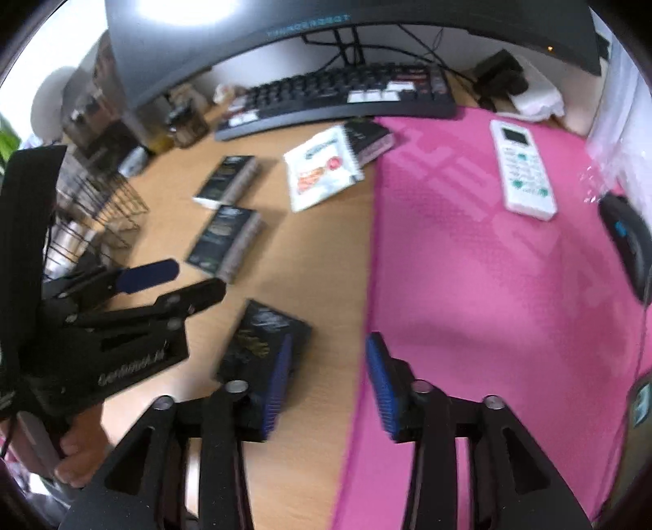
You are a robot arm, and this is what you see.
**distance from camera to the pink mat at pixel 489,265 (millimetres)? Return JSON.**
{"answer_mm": 143}

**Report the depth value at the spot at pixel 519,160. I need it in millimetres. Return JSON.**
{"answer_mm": 147}

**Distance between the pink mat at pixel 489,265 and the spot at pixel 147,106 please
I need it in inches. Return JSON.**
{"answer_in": 20}

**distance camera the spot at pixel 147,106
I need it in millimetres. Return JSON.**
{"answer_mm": 276}

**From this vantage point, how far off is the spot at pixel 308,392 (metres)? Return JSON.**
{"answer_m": 0.14}

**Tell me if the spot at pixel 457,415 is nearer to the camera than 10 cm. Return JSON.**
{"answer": true}

